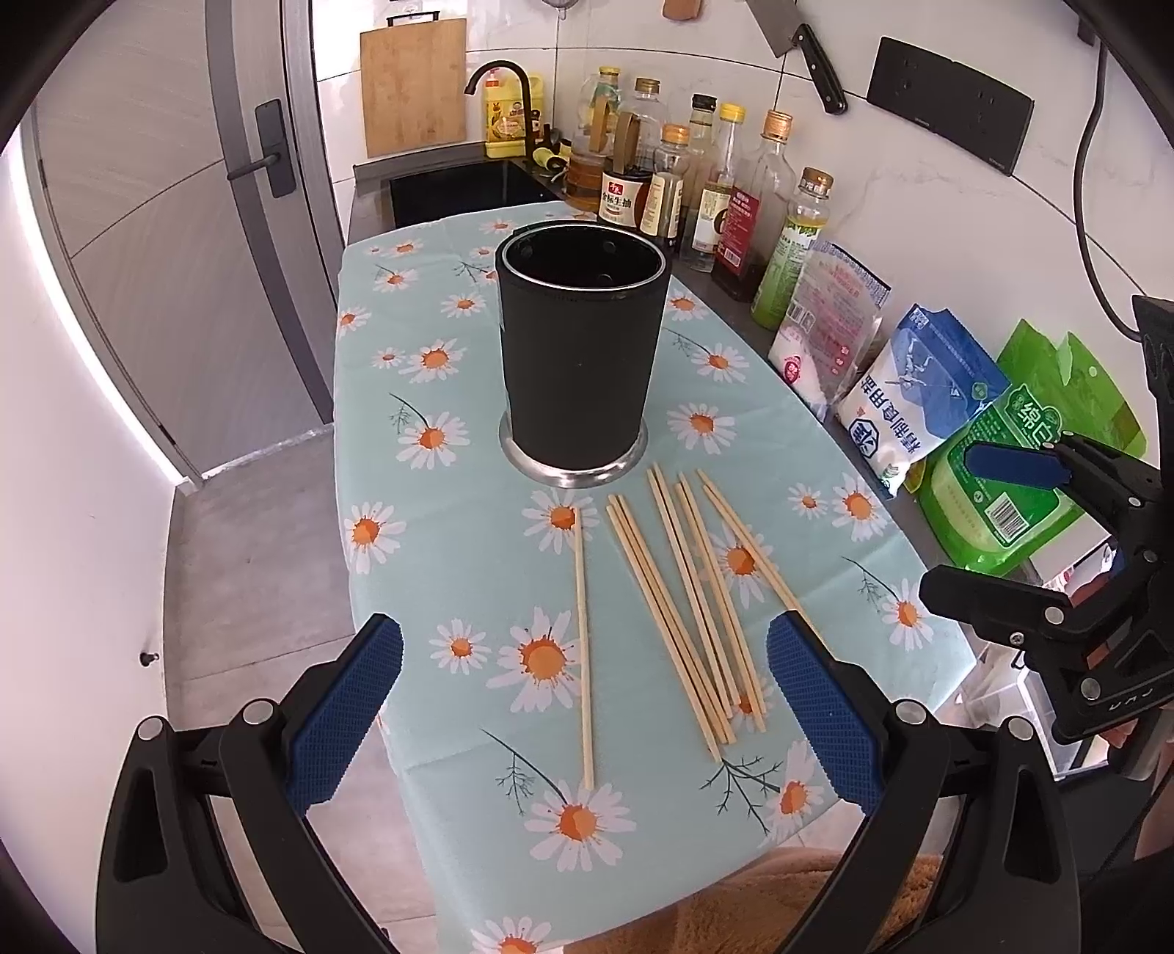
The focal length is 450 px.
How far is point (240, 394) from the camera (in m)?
1.17
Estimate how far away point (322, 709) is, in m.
0.07
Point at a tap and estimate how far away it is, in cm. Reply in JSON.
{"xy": [527, 103], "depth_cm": 74.1}
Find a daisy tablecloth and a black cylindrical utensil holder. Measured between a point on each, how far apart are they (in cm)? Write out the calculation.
Daisy tablecloth: at (439, 557), depth ≈ 30.3 cm
Black cylindrical utensil holder: at (582, 352), depth ≈ 25.0 cm
Difference in the image plane ≈ 16.1 cm
Depth difference = 30.3 - 25.0 = 5.3 cm
Total distance = √(difference in the image plane² + depth difference²) = √(16.1² + 5.3²) = 16.9 cm
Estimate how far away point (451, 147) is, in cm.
87.0
